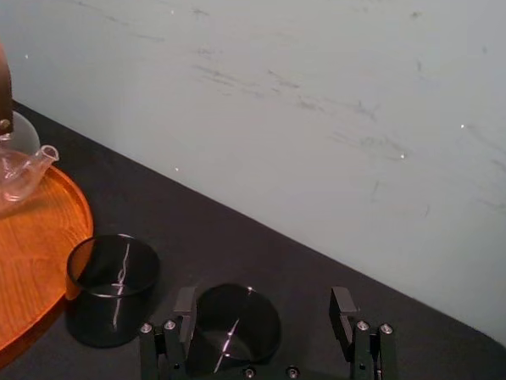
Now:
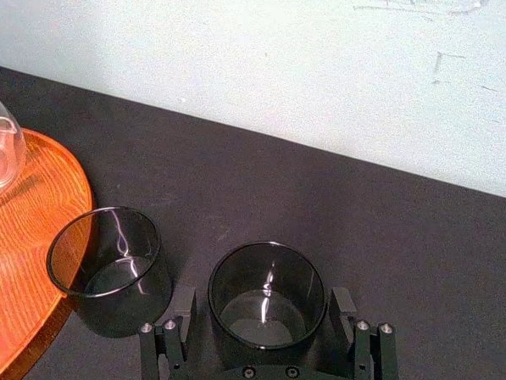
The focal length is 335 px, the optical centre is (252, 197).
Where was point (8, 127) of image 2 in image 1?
[53, 155]
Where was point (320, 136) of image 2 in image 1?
[283, 222]
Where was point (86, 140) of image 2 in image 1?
[87, 181]
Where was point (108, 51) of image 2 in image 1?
[125, 117]
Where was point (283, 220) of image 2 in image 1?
[246, 280]
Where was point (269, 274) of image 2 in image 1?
[237, 317]
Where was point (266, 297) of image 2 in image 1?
[227, 337]
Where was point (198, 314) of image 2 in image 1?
hidden
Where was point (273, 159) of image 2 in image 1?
[243, 232]
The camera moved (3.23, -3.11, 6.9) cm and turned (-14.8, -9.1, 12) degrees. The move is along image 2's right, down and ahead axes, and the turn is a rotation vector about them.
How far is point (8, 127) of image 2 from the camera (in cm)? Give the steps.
Match in image 1: (53, 155)
Lens distortion: small
Without the rotation = (53, 155) rotated by (14.8, 9.1, -12) degrees = (98, 107)
Disparity in x = 98 - 8 = 90 px
Pixels from centre = 98 - 252 = -154 px
Depth = (focal length × move right - pixels from centre × move ahead) / disparity = (335 × 3.23 - (-154) × 6.9) / 90 = (1082.05 - (-1062.6)) / 90 = 2144.65 / 90 = 23.8 cm
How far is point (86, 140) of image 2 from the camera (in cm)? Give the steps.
Match in image 1: (87, 181)
Lens distortion: small
Without the rotation = (87, 181) rotated by (14.8, 9.1, -12) degrees = (136, 125)
Disparity in x = 136 - 86 = 50 px
Pixels from centre = 136 - 252 = -116 px
Depth = (focal length × move right - pixels from centre × move ahead) / disparity = (335 × 3.23 - (-116) × 6.9) / 50 = (1082.05 - (-800.4)) / 50 = 1882.45 / 50 = 37.6 cm
